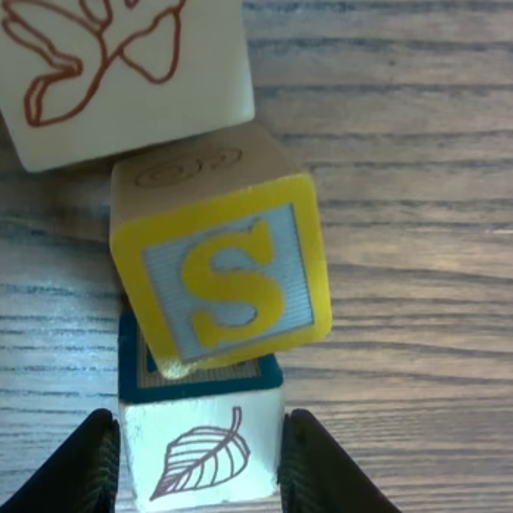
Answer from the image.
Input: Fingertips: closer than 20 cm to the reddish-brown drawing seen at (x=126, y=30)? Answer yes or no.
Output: Yes
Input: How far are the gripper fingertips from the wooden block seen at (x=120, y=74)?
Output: Roughly 69 mm
